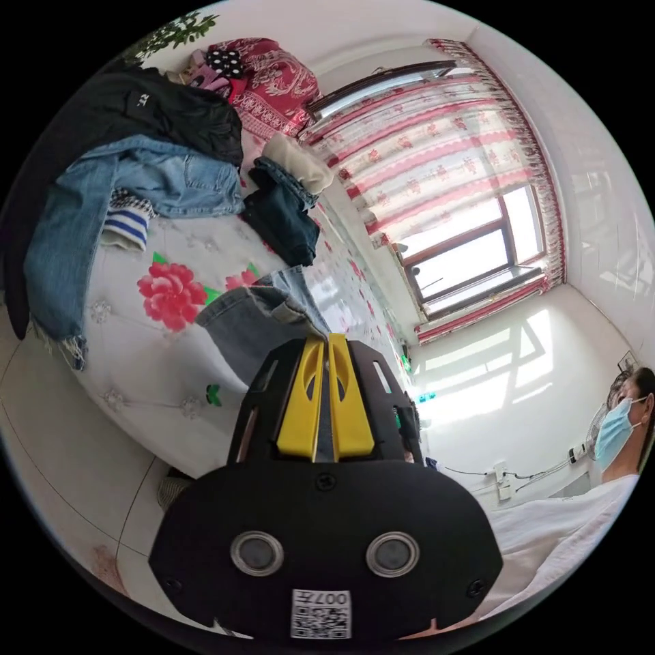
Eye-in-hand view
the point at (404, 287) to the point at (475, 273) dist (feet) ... 3.4
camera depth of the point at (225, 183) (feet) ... 1.2
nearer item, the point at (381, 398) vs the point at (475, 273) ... point at (381, 398)
